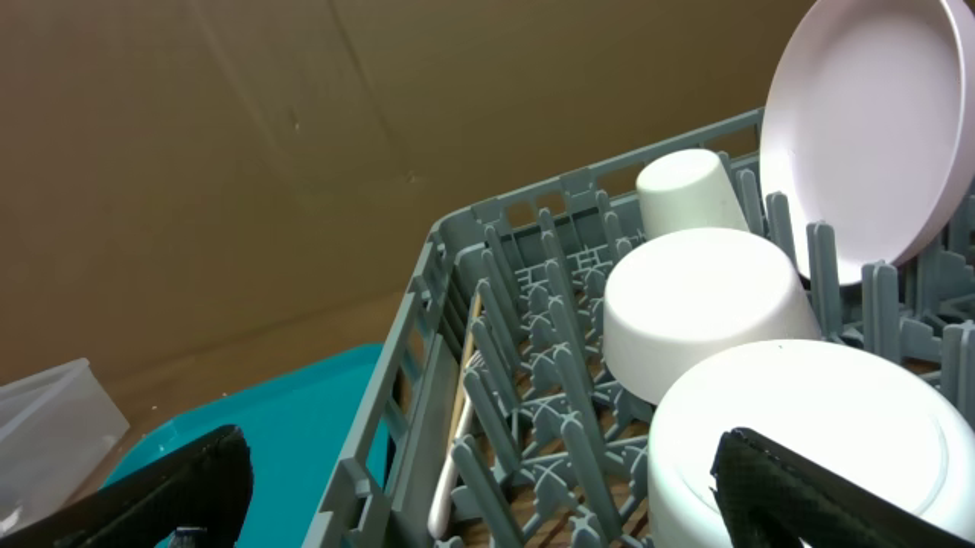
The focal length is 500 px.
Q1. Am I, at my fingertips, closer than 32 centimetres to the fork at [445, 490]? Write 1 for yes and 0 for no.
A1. 1

